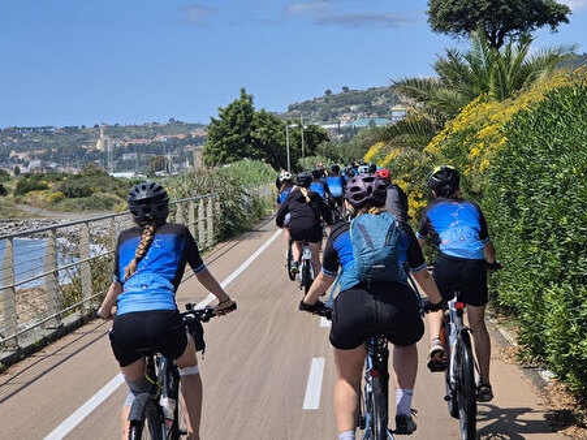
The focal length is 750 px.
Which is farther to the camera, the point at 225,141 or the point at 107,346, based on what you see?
the point at 225,141

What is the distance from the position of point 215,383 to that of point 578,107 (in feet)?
14.8

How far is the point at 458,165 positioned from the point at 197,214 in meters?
10.4

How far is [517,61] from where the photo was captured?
21.6 metres

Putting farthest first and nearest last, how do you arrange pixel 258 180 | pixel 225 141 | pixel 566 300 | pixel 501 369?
1. pixel 225 141
2. pixel 258 180
3. pixel 501 369
4. pixel 566 300

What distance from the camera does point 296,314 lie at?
10.8 m

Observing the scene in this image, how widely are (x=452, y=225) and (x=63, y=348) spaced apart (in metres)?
5.73

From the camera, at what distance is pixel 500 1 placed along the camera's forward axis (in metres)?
54.7

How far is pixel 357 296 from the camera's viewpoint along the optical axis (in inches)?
165

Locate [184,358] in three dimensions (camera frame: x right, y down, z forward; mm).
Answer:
(-684, 868, 4696)

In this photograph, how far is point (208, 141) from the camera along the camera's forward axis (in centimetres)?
7895

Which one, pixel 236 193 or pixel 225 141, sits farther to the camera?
pixel 225 141

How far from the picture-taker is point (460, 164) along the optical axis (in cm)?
1349

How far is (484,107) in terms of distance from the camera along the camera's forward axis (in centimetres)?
1665

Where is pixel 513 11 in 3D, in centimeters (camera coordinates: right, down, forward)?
(1632, -1550, 5485)

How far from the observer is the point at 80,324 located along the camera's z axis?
36.6 feet

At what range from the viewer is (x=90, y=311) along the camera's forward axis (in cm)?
1162

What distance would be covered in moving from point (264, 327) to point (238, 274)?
17.5ft

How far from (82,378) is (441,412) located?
3.90 m

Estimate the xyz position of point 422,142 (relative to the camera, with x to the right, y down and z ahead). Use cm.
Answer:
(395, -238, 2277)

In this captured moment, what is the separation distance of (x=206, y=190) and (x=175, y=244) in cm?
1907

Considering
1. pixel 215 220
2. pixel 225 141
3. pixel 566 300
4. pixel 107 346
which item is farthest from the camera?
pixel 225 141
